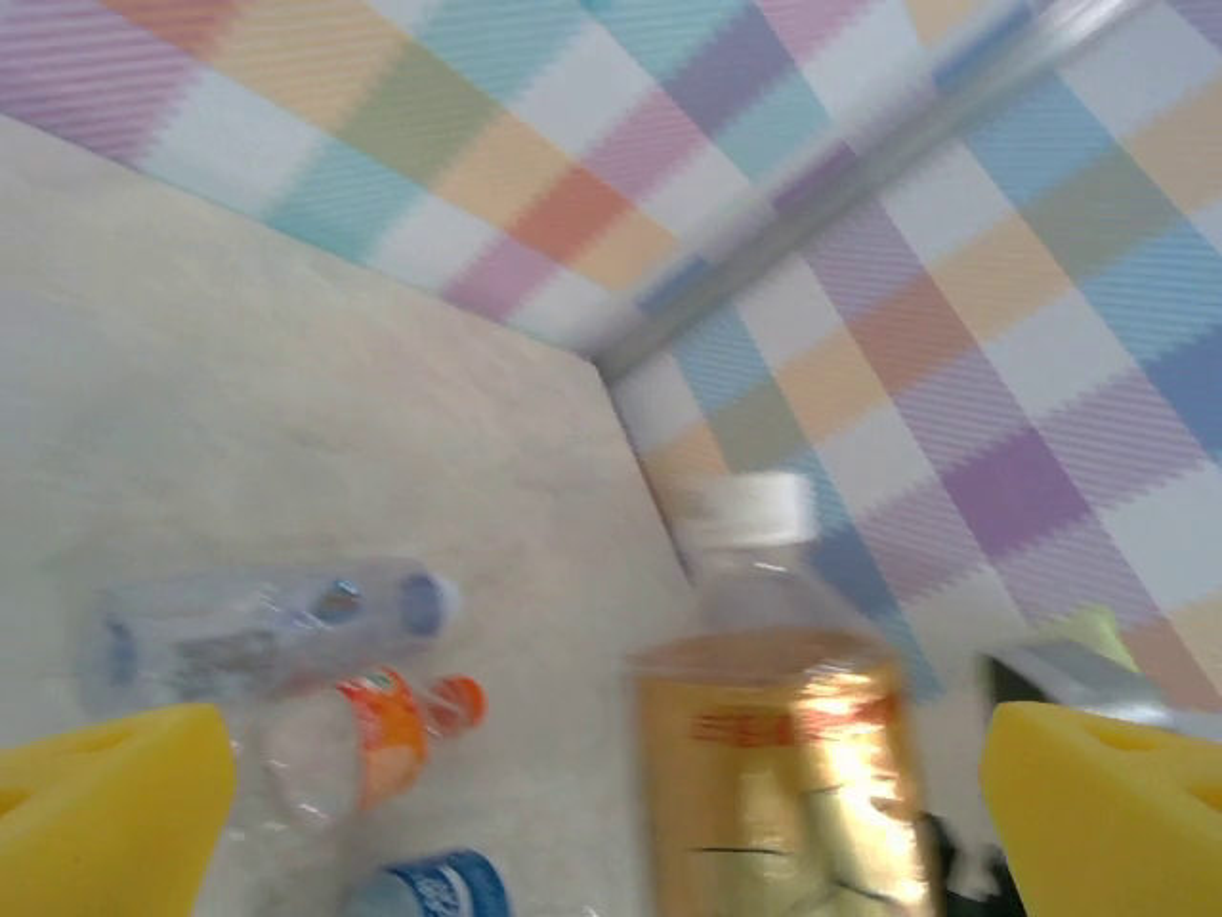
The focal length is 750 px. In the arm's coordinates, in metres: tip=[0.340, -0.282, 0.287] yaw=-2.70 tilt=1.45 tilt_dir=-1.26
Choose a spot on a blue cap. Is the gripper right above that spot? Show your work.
Blue cap: at (422, 604)
Spot straight below the gripper: below the image
Error right in the image ≈ 0.099 m
Error up in the image ≈ 0.226 m
Image right, in the arm's axes = (cos(yaw), sin(yaw)) = (cos(-2.70), sin(-2.70)) = (-0.904, -0.427)
Image up, in the arm's axes = (-sin(yaw), cos(yaw)) = (0.427, -0.904)
Move = error right × image right + error up × image up = 0.099 × (-0.904, -0.427) + 0.226 × (0.427, -0.904) = (0.007, -0.247) m
New position = tip + move = (0.340, -0.282) + (0.007, -0.247) = (0.347, -0.529) m
Length of the move = √(0.007² + (-0.247)²) = 0.247 m
Lined up (within 0.02 m)? 0.247 ≥ 0.02, so no
